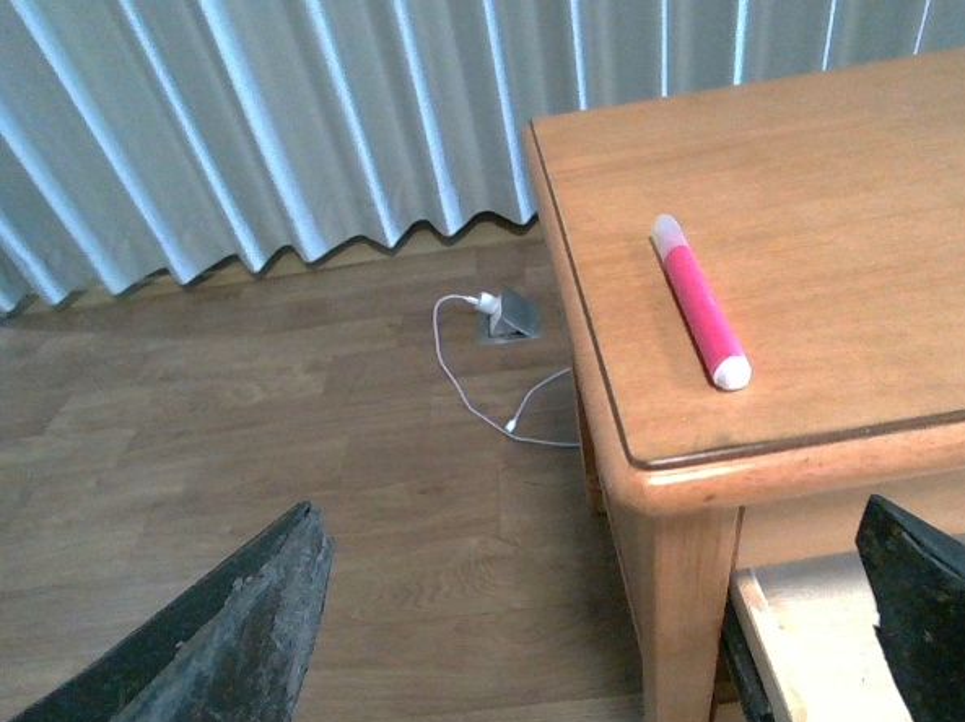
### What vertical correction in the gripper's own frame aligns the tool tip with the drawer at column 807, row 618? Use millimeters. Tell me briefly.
You'd move 256 mm down.

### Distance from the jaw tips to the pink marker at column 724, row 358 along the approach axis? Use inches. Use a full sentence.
Ignoring sideways offset, the pink marker at column 724, row 358 is ahead of the fingertips along the approach axis by 6.7 in.

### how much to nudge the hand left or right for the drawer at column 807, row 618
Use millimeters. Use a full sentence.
Seen from the wrist camera, the drawer at column 807, row 618 is offset from the fingertips by 174 mm right.

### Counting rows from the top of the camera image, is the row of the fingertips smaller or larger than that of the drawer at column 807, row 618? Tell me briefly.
The row number is smaller for the fingertips.

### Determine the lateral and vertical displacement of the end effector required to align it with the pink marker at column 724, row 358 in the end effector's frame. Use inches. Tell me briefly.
The gripper should go 3.1 in right and 2.1 in down.

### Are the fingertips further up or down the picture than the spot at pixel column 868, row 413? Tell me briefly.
In the picture, the fingertips appear further down.

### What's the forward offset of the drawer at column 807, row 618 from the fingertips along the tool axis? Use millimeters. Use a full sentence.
Moving straight along its axis, the tool tip reaches the level of the drawer at column 807, row 618 after 207 mm.

